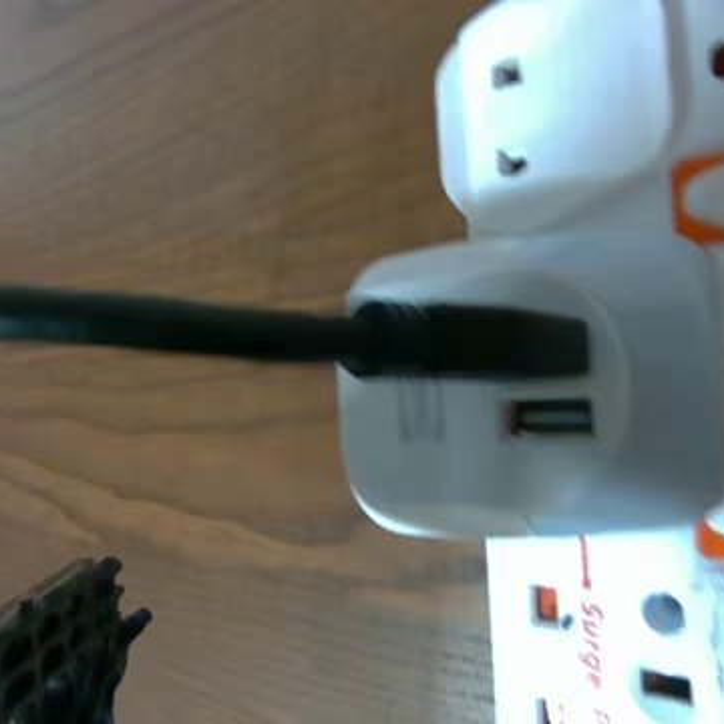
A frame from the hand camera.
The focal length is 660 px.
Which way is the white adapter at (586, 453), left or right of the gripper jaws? right
